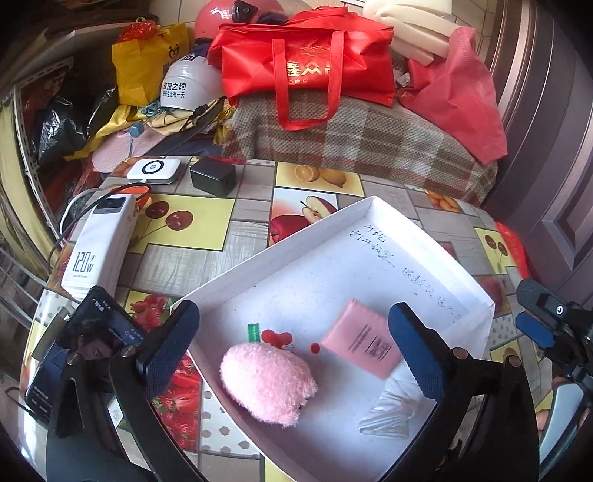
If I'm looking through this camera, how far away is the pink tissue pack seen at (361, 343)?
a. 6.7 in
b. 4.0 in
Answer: a. 6.7 in
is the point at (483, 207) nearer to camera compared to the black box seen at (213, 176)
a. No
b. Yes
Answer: a. No
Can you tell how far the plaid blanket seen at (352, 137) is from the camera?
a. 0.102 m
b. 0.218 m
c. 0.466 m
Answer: c. 0.466 m
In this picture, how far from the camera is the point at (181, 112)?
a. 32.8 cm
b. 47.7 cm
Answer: b. 47.7 cm
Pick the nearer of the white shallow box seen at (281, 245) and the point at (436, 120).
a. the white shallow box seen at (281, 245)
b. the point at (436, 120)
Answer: a. the white shallow box seen at (281, 245)
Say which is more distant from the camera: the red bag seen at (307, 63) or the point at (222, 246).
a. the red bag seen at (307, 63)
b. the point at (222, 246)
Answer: a. the red bag seen at (307, 63)
